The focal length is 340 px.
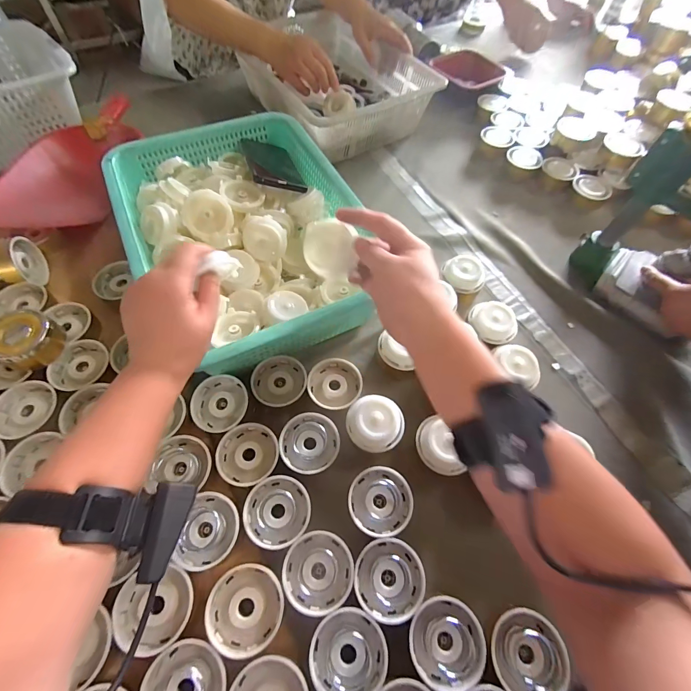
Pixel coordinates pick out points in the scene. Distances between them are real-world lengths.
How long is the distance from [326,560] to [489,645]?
161 millimetres

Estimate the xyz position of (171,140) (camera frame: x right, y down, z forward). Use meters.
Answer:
(-0.261, -0.307, 0.517)

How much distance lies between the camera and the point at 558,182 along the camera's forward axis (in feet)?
2.101

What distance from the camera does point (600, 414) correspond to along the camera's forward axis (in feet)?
1.481

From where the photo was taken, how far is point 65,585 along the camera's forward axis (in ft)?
0.684

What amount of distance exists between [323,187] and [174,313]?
31.9 cm

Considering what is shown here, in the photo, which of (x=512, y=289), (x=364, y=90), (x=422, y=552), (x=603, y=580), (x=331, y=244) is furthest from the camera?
(x=364, y=90)

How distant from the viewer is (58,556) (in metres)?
0.209

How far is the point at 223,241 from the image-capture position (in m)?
0.446

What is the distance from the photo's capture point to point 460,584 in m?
0.357

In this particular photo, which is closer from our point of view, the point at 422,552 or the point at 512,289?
the point at 422,552

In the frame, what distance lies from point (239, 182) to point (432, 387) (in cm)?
37.7

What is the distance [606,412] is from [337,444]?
14.06 inches

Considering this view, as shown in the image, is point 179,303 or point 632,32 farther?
point 632,32

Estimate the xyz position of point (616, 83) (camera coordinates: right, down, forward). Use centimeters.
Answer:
(56.5, -54.6, 72.4)

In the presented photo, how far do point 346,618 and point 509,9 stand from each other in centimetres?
126.0

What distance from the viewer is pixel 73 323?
44.1 cm

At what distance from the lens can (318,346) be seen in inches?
18.50

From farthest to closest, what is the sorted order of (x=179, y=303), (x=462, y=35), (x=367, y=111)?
(x=462, y=35)
(x=367, y=111)
(x=179, y=303)

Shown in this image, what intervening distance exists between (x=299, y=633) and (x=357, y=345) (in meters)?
0.318

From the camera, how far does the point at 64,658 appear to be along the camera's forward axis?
207 millimetres

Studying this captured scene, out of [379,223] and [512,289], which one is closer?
[379,223]

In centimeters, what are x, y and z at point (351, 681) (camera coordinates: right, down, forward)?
(0.5, 28.9, 29.4)
